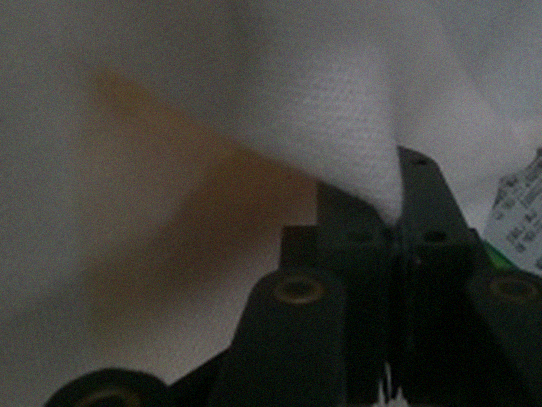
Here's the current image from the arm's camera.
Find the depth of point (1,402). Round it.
It's 12 cm away.
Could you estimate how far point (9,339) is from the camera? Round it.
Its depth is about 12 cm.
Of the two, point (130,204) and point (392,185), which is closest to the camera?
Point (392,185), by the look of it.
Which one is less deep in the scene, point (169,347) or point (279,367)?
It's point (279,367).
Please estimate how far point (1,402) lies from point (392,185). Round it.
It comes to 8 cm.
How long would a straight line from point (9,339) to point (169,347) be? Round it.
The distance is about 3 cm.
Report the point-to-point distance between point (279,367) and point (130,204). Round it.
Somewhere around 7 cm.
